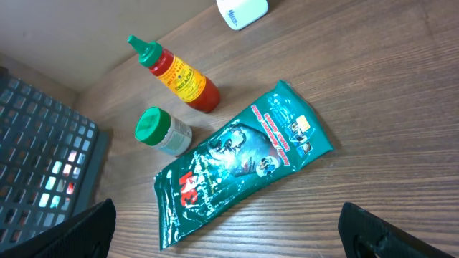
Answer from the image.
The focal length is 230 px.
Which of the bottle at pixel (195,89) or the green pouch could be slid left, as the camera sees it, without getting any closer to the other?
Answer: The bottle
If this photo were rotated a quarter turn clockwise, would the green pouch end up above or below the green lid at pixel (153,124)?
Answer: Below
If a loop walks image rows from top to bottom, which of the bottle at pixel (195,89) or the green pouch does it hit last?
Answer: The green pouch
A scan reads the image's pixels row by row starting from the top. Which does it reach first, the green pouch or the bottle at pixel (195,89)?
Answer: The bottle
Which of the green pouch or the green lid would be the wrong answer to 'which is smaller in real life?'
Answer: The green pouch
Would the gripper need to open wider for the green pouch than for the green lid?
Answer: Yes
